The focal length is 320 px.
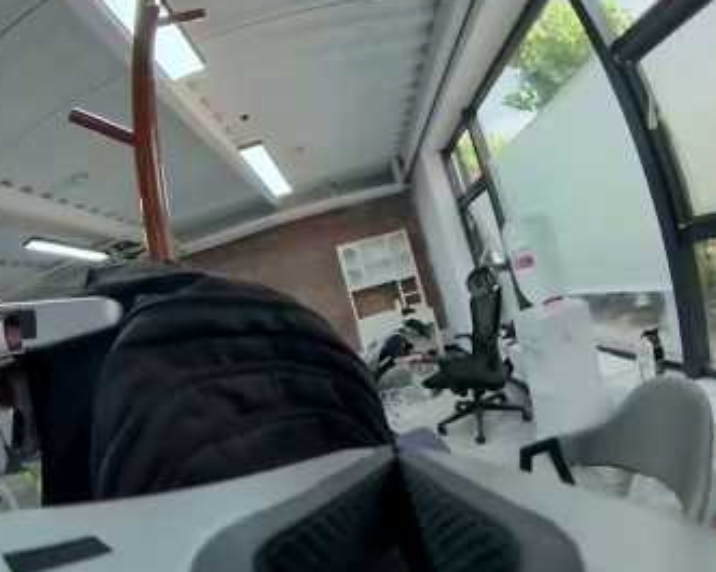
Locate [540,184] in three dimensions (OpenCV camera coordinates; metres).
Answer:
(1.307, -0.749, 2.074)

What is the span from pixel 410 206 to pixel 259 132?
2453 mm

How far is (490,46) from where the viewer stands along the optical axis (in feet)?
6.19

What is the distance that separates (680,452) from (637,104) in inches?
54.12

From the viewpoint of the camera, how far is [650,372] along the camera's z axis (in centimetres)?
110.4

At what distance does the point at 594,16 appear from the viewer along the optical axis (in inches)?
40.05

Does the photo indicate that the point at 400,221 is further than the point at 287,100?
Yes

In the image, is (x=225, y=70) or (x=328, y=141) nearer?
(x=225, y=70)

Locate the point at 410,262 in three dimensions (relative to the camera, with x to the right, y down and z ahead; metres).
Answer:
(0.767, -0.347, 4.681)

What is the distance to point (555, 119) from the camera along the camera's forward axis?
1.67 metres

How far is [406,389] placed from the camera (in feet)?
10.82

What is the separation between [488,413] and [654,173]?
6.612ft

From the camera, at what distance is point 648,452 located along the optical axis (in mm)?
567

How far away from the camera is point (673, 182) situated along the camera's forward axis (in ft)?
3.13

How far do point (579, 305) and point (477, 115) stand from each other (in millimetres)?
2187

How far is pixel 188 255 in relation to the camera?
4.86 metres

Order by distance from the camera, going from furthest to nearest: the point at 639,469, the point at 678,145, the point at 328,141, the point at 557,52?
the point at 328,141 → the point at 557,52 → the point at 678,145 → the point at 639,469

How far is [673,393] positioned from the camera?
0.54m

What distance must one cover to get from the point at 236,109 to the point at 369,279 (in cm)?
286.4

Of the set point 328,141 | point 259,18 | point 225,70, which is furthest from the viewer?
point 328,141

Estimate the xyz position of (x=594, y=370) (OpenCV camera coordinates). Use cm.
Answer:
(113.0, 41.3, 129.5)

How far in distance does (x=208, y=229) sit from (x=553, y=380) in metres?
4.71

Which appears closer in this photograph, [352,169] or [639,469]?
[639,469]
